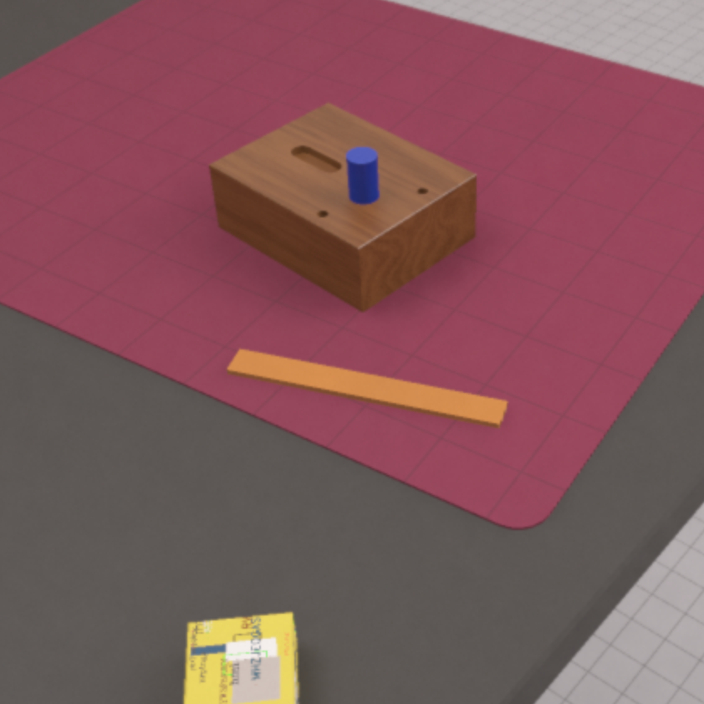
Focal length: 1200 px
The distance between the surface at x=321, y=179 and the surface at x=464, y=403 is 16.0 cm.
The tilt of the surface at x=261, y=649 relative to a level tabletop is 0°.
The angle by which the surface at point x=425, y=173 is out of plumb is 90°.
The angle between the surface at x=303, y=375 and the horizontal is 2°.
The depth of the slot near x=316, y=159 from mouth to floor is 0.5 cm.
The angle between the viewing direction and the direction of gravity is 49°.
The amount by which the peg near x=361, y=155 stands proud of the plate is 2.5 cm.
